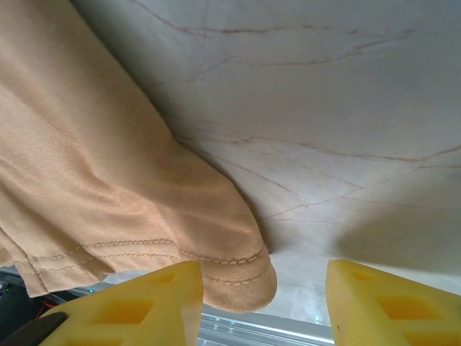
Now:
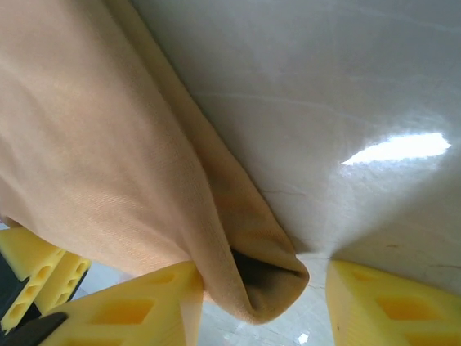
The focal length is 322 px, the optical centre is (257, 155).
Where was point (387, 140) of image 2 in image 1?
moved
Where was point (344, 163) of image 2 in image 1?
moved
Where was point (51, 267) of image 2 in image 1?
out of view
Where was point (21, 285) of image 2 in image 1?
out of view
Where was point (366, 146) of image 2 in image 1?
moved
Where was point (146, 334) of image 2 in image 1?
on the gripper
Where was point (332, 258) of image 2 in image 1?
moved
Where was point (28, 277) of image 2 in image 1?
out of view
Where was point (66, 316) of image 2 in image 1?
on the gripper
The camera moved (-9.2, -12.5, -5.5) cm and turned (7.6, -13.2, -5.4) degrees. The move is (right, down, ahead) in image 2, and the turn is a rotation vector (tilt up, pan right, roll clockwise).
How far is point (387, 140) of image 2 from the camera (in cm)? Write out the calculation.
In image 1: it moved, so can't triangulate
Estimated depth ≈ 5.6 cm
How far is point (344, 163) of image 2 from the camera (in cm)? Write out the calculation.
In image 1: it moved, so can't triangulate
Estimated depth ≈ 6.4 cm
